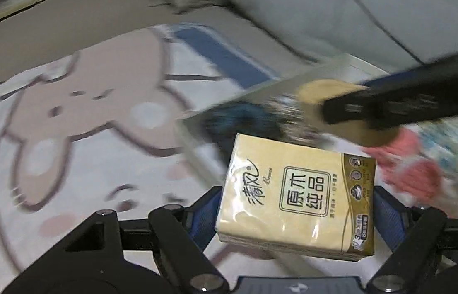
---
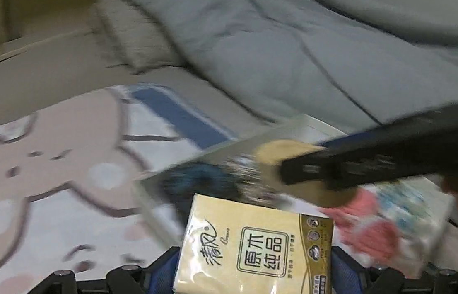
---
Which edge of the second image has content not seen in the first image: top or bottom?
top

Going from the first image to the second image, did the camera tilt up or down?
up

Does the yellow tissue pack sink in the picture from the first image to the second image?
yes

